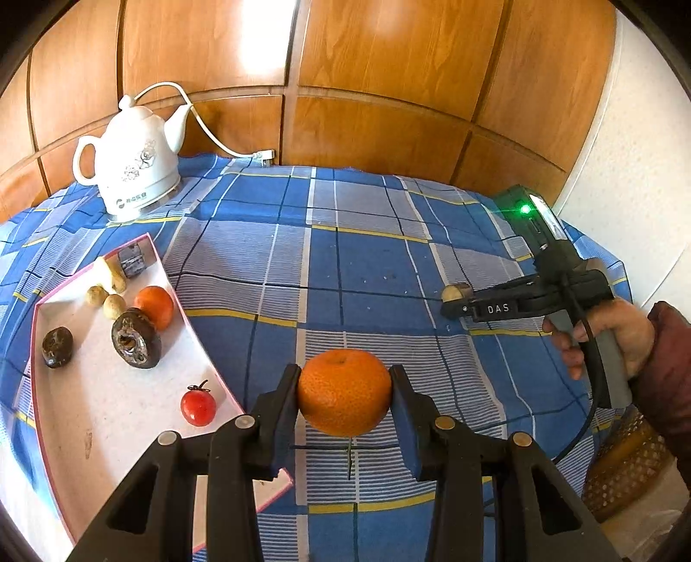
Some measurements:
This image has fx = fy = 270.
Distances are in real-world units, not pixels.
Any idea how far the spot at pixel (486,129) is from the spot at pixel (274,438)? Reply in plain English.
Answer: A string stretched from the spot at pixel (486,129) to the spot at pixel (274,438) would measure 658 mm.
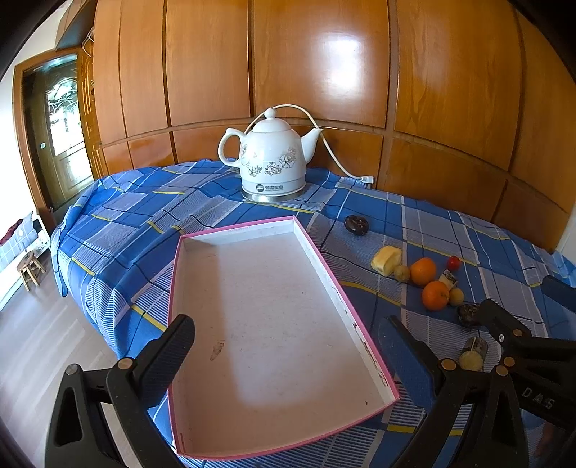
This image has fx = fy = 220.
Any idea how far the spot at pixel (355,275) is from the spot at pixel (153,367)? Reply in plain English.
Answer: A string stretched from the spot at pixel (355,275) to the spot at pixel (153,367) would measure 272 mm.
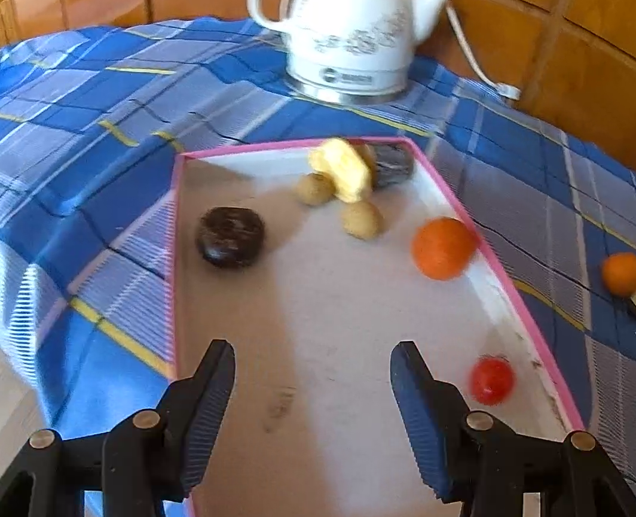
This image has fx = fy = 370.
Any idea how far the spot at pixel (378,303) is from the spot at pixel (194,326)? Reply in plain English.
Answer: A string stretched from the spot at pixel (378,303) to the spot at pixel (194,326) would measure 108 mm.
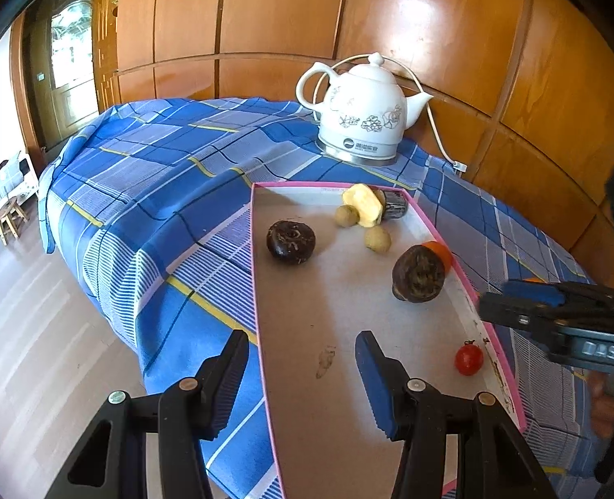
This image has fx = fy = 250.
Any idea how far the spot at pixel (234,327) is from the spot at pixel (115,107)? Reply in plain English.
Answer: A string stretched from the spot at pixel (234,327) to the spot at pixel (115,107) would measure 792 mm.
